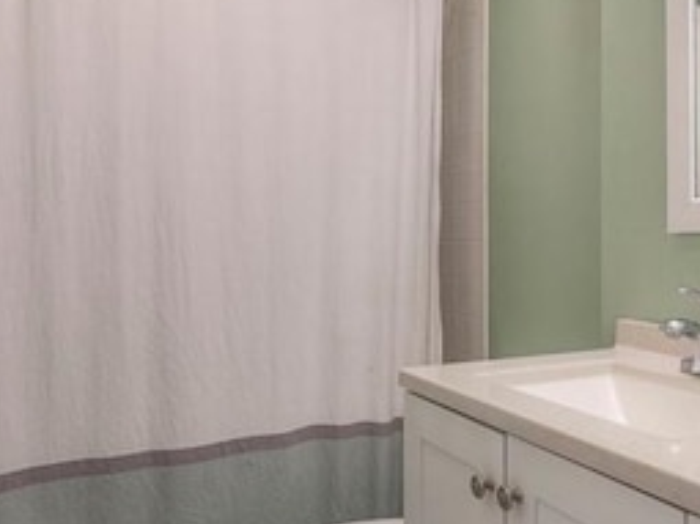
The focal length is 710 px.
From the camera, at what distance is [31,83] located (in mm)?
1629

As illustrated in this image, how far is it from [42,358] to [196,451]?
406 millimetres

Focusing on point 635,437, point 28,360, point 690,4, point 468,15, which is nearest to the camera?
point 635,437

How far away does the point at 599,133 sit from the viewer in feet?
5.06

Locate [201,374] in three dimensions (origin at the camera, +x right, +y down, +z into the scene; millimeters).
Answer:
(-340, 270, 1760)

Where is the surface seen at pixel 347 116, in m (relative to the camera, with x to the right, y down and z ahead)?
(0.01, -0.39, 1.88)

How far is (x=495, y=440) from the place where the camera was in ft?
3.26

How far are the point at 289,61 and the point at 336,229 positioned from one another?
17.4 inches

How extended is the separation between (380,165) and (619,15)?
28.3 inches

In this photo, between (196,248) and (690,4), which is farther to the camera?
(196,248)

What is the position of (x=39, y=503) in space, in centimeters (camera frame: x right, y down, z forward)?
(-66, 53, 165)

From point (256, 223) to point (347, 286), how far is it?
0.29 metres

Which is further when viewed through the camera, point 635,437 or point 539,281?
point 539,281

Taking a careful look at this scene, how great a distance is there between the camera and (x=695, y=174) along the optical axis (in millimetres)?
1305

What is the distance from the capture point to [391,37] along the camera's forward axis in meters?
1.93

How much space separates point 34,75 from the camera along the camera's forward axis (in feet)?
5.36

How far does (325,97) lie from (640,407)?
1114 millimetres

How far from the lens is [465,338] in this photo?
6.71ft

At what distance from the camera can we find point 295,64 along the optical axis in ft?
6.01

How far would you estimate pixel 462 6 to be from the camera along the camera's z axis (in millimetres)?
2057

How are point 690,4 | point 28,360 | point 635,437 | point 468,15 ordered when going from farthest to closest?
point 468,15
point 28,360
point 690,4
point 635,437

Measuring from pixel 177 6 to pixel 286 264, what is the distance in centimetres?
67

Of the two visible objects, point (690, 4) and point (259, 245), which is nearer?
point (690, 4)
